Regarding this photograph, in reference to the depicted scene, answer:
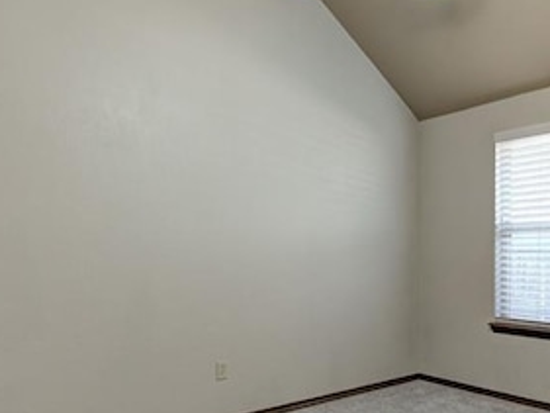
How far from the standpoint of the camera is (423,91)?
15.2 ft

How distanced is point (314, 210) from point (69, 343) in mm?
1798

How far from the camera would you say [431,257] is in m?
4.76

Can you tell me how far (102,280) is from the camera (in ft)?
11.3

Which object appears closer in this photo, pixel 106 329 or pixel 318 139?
pixel 106 329

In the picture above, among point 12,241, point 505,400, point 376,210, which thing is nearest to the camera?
point 12,241

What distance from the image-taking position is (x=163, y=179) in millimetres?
3679

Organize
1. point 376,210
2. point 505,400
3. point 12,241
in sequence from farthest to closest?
point 376,210, point 505,400, point 12,241

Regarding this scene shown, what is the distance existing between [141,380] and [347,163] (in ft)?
6.95

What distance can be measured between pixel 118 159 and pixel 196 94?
0.65 metres

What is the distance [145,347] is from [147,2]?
1.98m

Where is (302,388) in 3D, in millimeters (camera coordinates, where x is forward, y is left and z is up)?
(4075, -203, -1294)

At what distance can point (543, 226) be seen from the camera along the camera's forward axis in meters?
3.85

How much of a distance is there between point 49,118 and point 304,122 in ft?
5.36

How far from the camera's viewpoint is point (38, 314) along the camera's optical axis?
10.7 feet

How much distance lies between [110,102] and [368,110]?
6.48 ft

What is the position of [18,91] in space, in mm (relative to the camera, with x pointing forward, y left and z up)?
(3307, 1222, 548)

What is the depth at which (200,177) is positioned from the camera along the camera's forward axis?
3.81 m

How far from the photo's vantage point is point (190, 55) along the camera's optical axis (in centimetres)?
385

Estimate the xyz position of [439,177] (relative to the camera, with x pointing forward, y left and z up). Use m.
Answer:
(4.74, -1.38, 0.25)

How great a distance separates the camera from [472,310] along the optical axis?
4.34 metres
